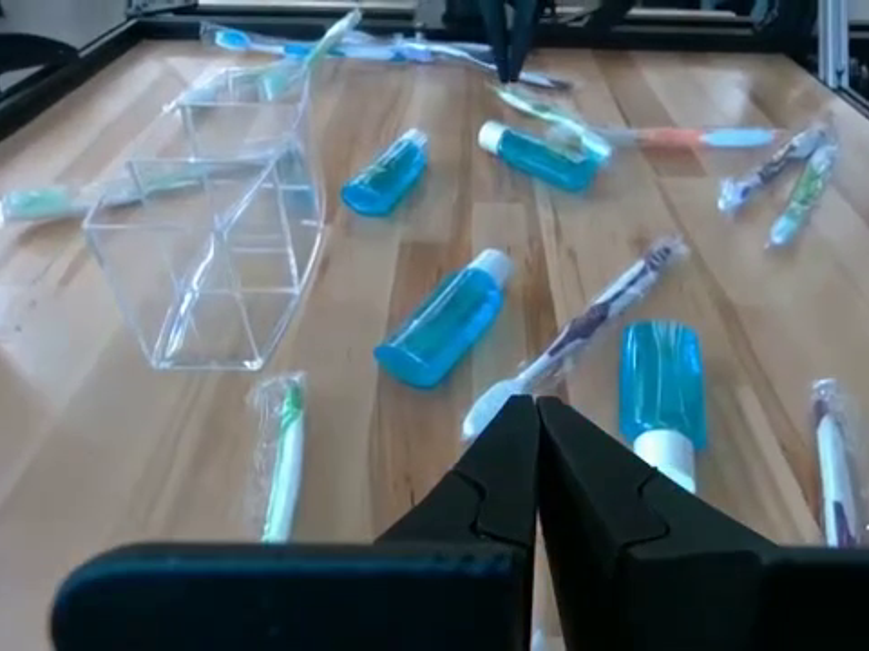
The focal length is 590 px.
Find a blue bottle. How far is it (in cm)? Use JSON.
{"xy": [375, 188], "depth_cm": 38.6}
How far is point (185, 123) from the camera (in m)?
0.493
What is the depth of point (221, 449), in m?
0.251
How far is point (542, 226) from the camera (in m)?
0.387
